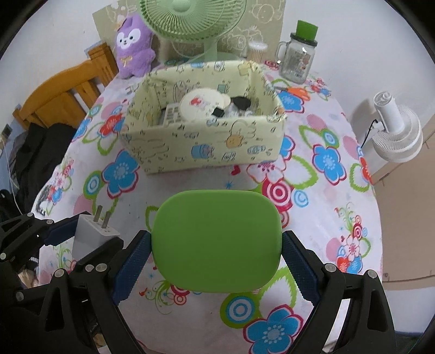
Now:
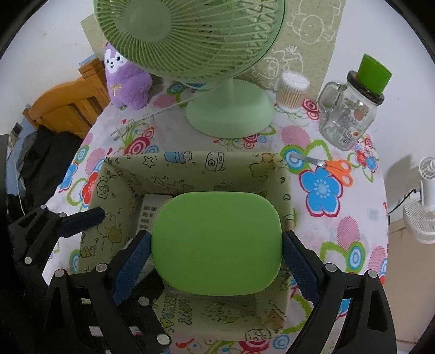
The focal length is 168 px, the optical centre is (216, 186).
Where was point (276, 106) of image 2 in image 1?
hidden
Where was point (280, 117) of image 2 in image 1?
hidden
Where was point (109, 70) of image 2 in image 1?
[122, 46]
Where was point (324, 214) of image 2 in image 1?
[293, 111]
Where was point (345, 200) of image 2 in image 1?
[307, 106]
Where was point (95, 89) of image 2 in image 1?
[100, 69]
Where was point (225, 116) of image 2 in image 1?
hidden
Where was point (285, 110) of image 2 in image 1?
hidden
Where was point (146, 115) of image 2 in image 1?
hidden
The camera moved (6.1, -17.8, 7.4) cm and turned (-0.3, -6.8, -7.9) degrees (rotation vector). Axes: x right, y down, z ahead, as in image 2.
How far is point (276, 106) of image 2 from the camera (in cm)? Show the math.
In image 1: hidden, so can't triangulate
Estimated depth ≈ 30.6 cm
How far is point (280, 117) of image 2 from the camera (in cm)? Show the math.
In image 1: hidden, so can't triangulate
Estimated depth ≈ 29.2 cm
